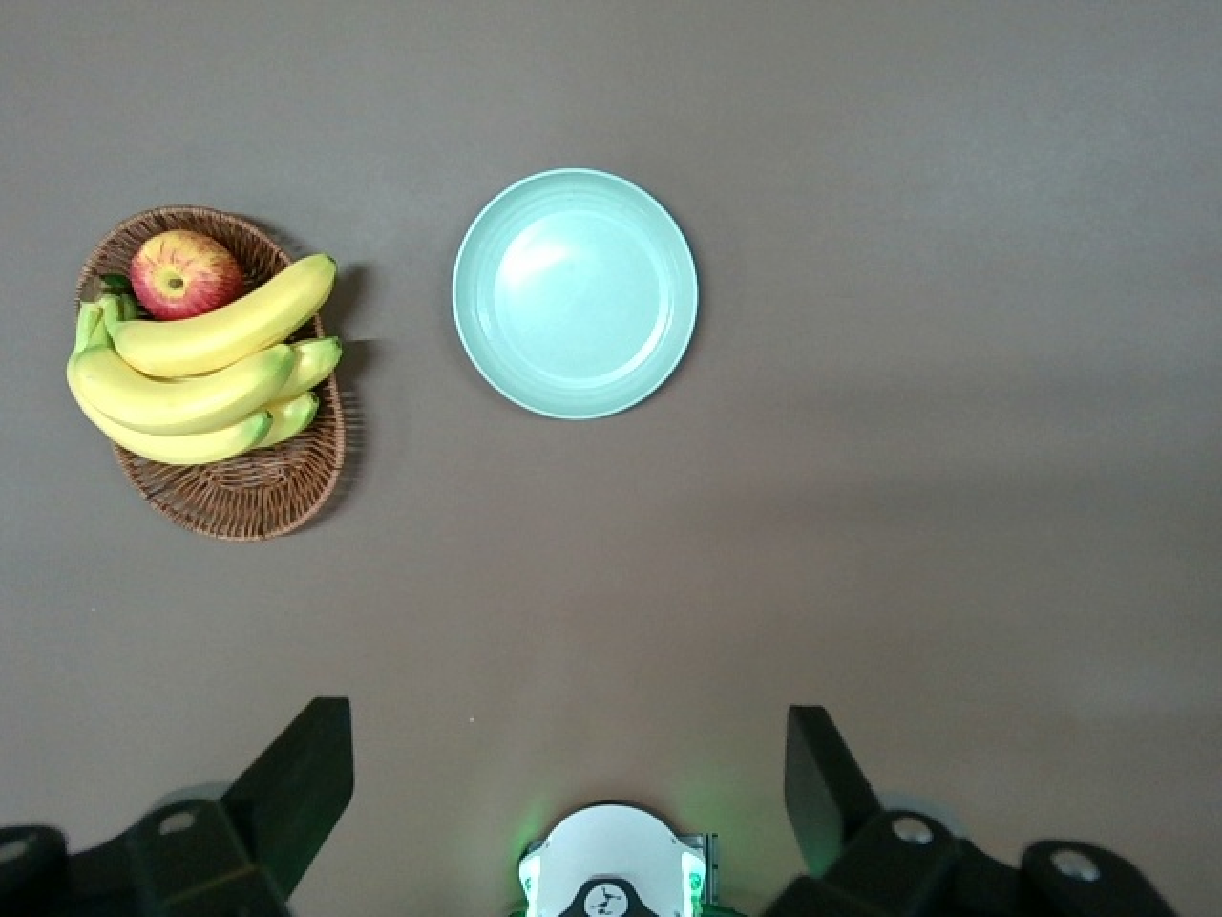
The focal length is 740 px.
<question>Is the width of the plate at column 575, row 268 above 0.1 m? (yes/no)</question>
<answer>Yes</answer>
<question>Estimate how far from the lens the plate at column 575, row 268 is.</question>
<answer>About 0.61 m</answer>
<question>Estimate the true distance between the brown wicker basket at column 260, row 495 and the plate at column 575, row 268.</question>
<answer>About 0.34 m</answer>
